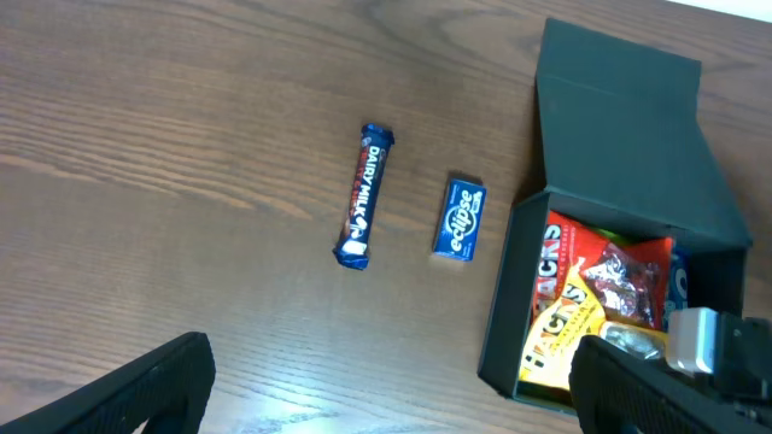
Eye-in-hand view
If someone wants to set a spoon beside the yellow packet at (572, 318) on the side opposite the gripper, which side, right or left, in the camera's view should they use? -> right
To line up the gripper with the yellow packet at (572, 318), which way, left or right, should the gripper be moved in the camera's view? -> right
